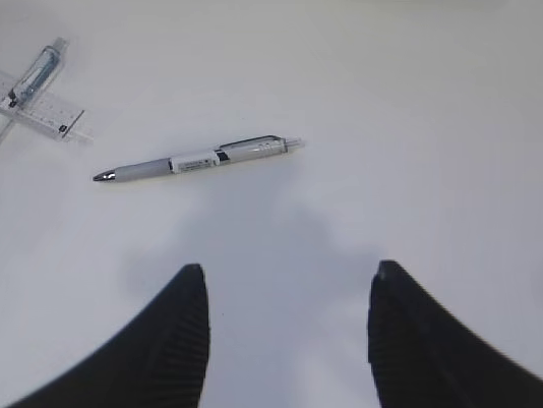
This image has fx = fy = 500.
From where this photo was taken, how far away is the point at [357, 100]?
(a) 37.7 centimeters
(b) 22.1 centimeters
a
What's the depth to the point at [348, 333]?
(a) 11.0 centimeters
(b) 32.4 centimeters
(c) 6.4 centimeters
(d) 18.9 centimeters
b
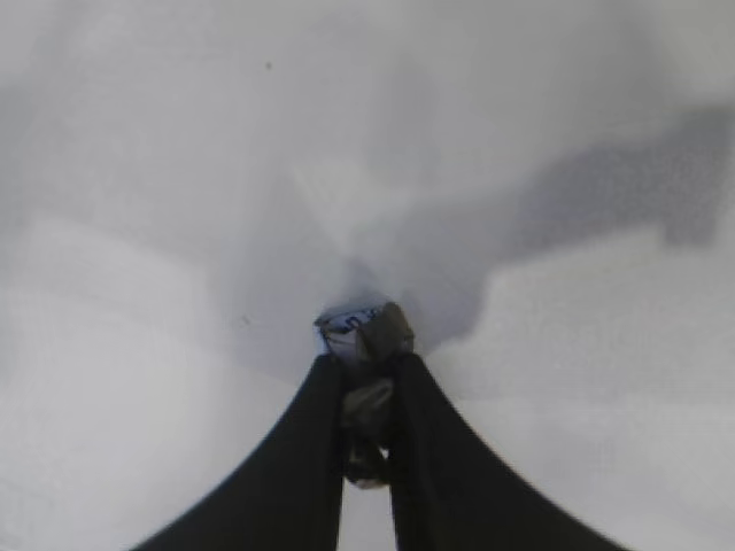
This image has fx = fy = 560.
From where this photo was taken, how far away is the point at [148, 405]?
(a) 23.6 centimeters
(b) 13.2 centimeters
b
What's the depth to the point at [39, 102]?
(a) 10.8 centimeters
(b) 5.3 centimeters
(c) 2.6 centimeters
a
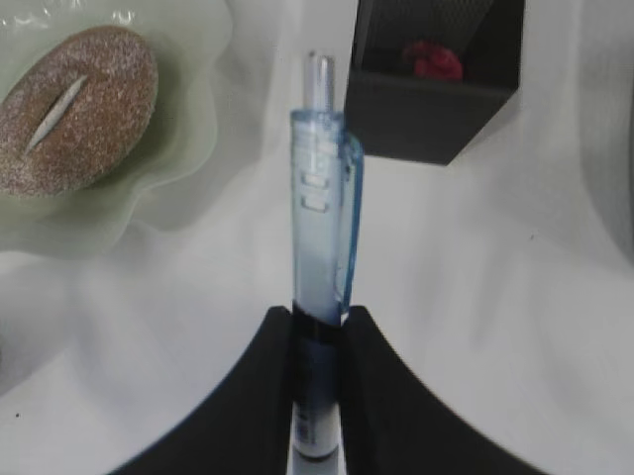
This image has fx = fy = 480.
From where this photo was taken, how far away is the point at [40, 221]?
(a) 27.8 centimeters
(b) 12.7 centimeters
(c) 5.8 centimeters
a
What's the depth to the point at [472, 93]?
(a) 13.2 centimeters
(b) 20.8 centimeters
b
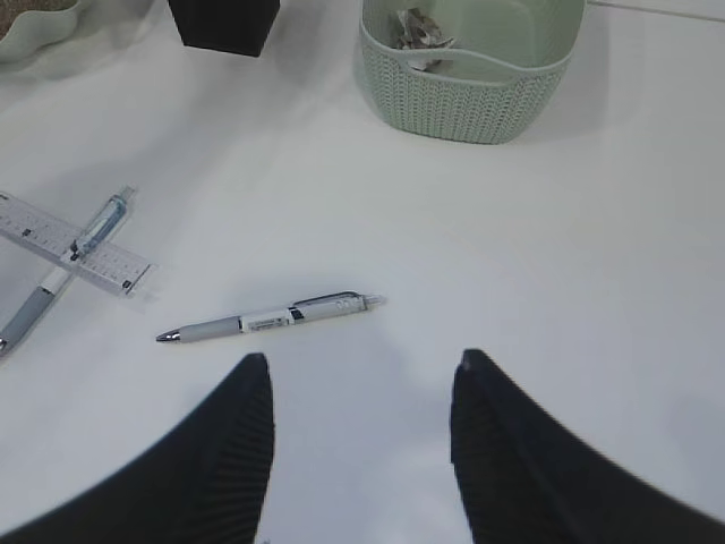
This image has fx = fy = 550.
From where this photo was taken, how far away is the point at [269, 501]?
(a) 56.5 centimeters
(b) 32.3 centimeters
b
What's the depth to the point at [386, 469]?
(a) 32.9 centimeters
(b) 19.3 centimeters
a
